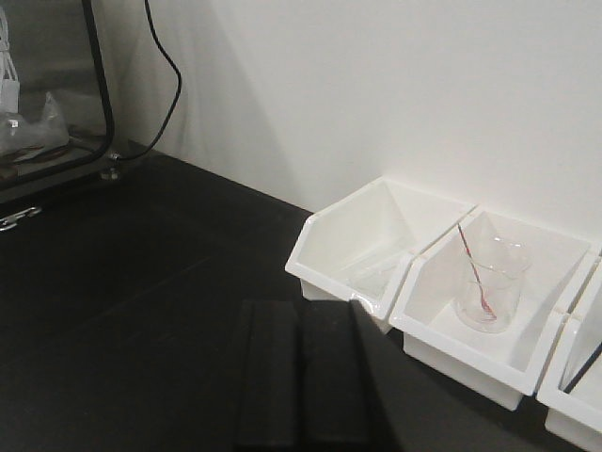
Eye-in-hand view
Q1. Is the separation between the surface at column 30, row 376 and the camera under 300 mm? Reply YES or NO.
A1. NO

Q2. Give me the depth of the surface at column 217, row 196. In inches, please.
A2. 36.8 in

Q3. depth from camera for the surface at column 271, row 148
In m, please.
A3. 0.895 m

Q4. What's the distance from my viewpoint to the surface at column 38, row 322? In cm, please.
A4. 60.3 cm

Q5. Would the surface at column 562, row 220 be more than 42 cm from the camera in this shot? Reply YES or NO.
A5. YES

